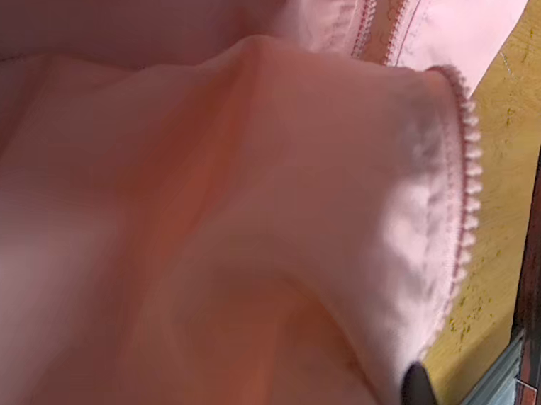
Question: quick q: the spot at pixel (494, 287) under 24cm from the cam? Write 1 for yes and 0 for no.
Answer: 0

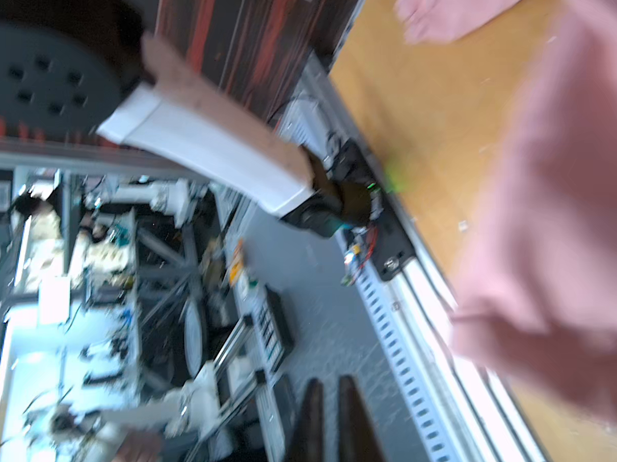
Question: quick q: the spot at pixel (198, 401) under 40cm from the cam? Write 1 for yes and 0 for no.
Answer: 0

